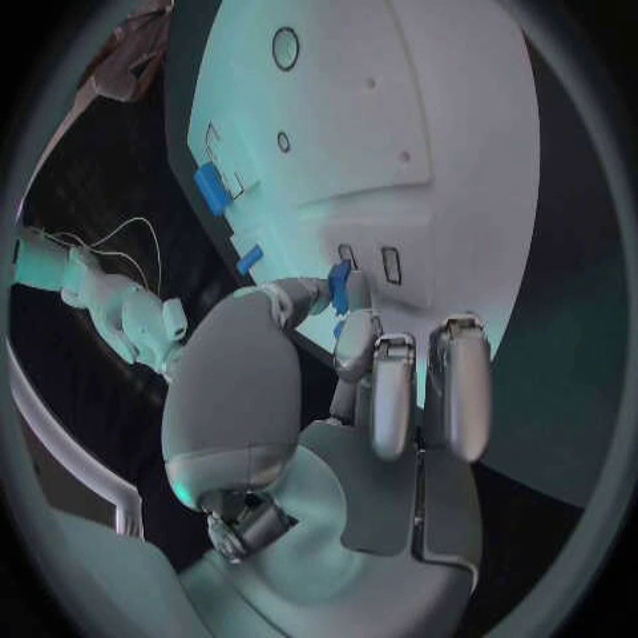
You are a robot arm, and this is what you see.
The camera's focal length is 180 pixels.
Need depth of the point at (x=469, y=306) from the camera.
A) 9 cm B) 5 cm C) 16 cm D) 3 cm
A
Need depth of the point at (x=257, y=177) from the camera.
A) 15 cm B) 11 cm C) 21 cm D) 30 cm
A
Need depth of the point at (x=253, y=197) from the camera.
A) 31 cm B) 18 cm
B
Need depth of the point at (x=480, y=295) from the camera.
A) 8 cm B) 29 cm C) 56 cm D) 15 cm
A
